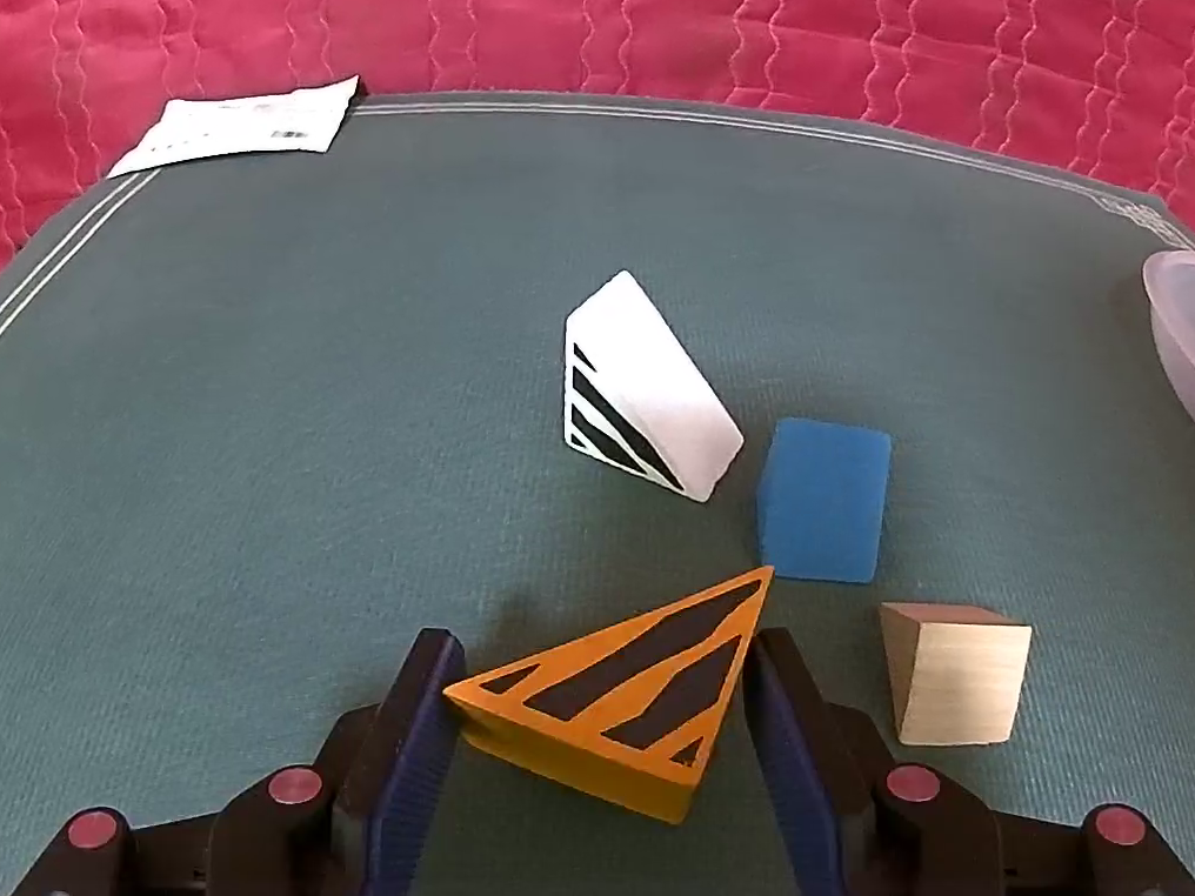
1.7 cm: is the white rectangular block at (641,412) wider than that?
Yes.
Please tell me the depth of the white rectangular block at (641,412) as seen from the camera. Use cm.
Somewhere near 18.2 cm.
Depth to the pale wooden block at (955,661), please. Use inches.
About 5.5 in from the camera.
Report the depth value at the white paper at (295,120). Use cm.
It's about 37.3 cm away.
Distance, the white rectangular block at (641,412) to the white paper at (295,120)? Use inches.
Just about 13.1 in.
